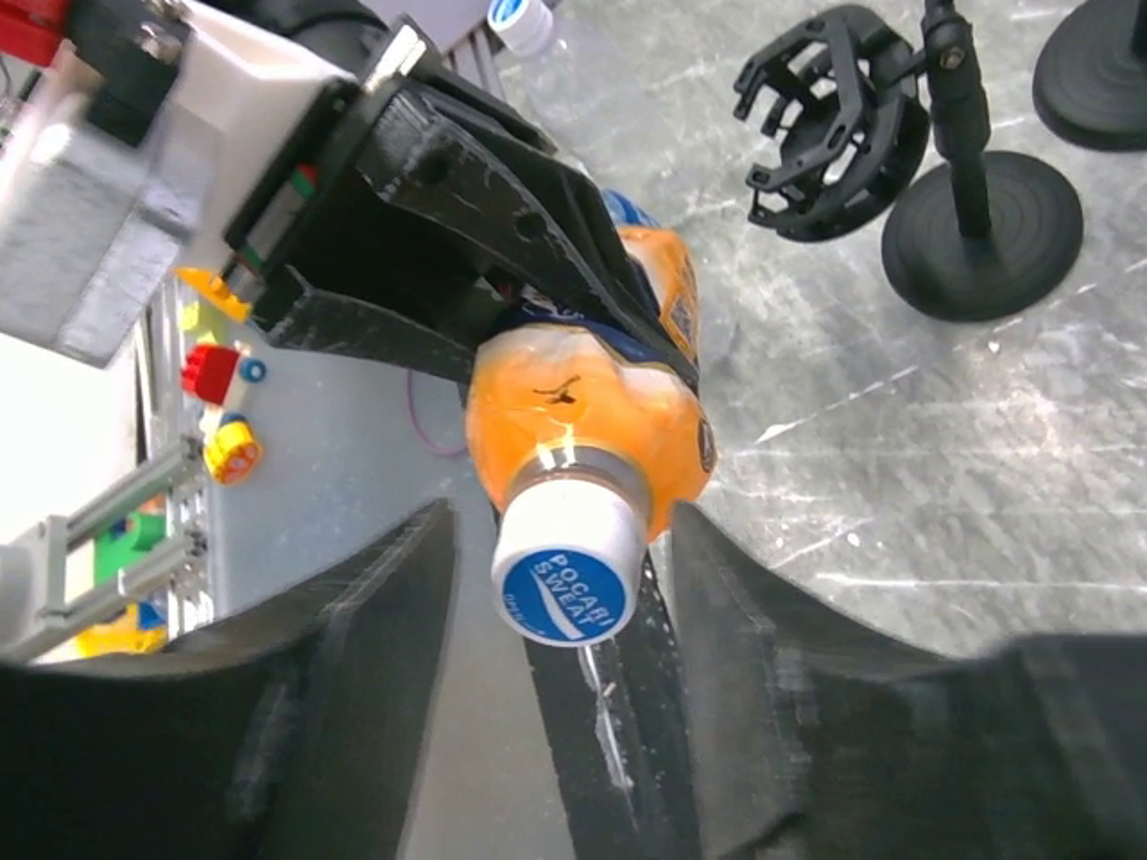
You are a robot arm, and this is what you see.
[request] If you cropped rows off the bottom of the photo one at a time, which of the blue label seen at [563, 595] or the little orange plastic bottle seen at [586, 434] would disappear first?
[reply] the blue label
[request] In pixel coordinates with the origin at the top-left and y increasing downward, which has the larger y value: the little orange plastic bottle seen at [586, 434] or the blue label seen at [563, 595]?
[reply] the blue label
